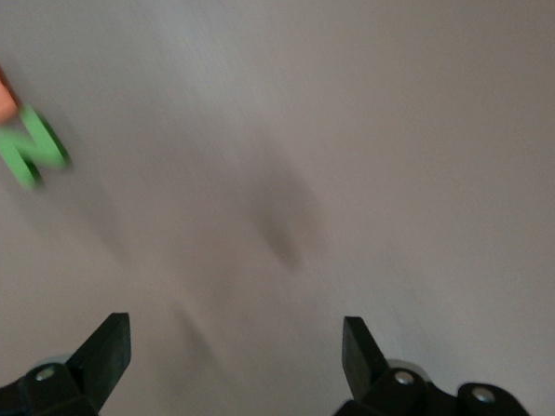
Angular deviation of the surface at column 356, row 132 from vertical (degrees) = 90
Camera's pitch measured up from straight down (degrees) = 6
